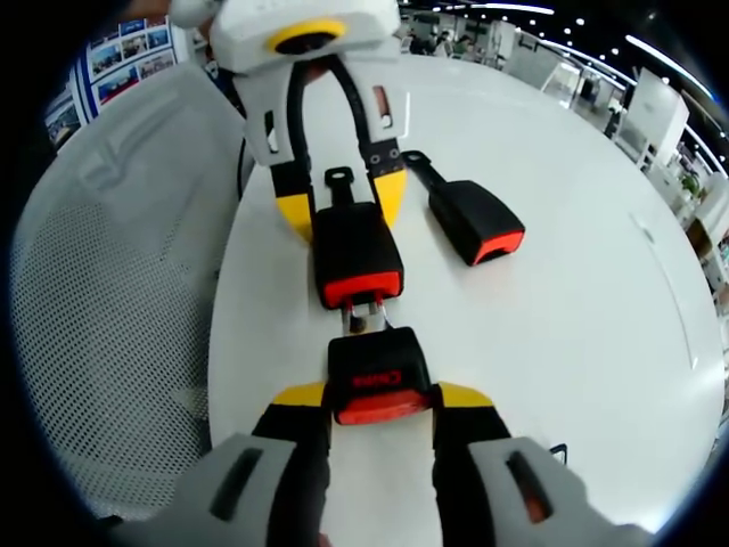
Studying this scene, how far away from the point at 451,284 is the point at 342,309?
0.248 ft

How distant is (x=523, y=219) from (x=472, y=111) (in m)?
0.312

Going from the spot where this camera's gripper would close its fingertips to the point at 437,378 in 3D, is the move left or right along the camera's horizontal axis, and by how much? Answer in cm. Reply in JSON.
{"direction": "right", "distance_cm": 3.4}

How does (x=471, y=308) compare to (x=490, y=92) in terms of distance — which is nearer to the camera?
(x=471, y=308)

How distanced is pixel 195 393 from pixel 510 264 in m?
0.263

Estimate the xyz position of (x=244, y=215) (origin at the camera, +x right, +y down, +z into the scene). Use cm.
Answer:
(-12.3, -6.1, 20.4)

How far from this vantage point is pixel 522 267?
16.5 cm

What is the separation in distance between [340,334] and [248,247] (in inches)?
4.33

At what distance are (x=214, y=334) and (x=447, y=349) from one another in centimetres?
15.9

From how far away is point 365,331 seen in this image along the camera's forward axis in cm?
13.7

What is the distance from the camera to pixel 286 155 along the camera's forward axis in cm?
12.3

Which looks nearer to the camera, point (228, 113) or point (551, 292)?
point (551, 292)

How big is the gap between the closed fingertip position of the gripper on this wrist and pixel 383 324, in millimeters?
38

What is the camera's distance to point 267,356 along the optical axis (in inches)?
5.38

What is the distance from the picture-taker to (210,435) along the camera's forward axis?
0.118m

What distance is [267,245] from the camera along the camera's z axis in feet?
0.599

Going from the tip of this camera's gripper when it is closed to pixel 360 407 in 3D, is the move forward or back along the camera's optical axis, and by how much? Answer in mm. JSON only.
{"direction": "back", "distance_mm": 24}

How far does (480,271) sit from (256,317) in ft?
0.530

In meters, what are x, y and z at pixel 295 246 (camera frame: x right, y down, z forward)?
(-0.060, -0.026, 0.181)

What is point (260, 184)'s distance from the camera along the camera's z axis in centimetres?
22.9

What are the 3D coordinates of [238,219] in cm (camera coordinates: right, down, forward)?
(-12.9, -5.8, 20.2)

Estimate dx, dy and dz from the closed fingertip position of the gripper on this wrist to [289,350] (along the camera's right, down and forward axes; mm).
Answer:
(-55, -18, 13)

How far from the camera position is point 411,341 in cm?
12.0

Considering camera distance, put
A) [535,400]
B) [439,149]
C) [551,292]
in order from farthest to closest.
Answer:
[439,149] > [551,292] > [535,400]

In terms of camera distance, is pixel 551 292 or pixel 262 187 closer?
pixel 551 292

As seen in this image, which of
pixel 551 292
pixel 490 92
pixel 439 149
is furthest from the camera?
pixel 490 92

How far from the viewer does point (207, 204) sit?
202 mm
